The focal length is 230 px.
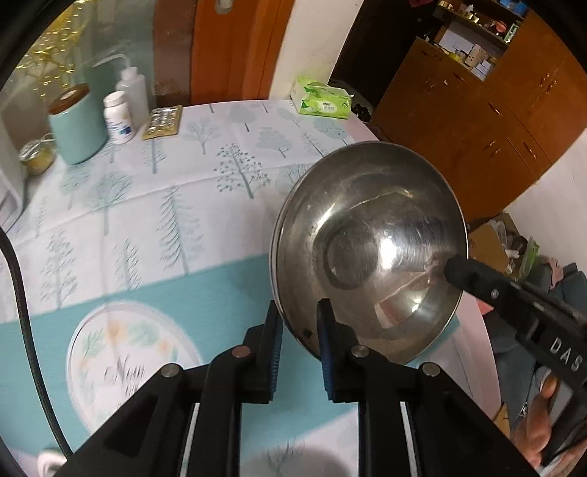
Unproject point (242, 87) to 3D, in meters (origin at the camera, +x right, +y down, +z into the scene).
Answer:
(-0.119, -0.354, 0.452)

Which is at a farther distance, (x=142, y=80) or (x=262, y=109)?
(x=262, y=109)

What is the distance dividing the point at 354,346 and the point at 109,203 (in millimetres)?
373

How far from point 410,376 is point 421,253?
0.098 meters

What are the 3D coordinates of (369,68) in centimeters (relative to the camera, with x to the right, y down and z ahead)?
(89.1, -203.4, 212.1)

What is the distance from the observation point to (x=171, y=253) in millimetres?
266

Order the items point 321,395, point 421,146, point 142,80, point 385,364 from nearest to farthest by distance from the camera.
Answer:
point 385,364 → point 321,395 → point 142,80 → point 421,146

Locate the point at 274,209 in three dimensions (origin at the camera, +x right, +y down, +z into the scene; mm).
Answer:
(-28, -42, 337)

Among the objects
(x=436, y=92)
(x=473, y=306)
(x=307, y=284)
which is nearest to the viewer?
(x=307, y=284)

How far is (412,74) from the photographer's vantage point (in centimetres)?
135.2

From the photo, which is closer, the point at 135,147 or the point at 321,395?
the point at 321,395

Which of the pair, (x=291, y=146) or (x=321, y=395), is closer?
(x=321, y=395)

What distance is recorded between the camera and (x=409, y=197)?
0.445ft

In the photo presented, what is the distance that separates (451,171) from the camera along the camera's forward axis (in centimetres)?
137.3

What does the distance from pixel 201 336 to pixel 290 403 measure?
5.01 inches

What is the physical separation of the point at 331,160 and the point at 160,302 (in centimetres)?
24.0

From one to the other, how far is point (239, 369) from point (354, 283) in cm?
9.9

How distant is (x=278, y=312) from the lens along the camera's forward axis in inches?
4.15

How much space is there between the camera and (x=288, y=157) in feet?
1.314

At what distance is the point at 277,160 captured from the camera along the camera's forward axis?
0.389 meters

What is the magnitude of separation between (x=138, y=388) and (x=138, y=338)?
6.1 cm

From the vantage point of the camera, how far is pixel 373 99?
2.278 metres

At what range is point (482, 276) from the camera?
3.90 inches
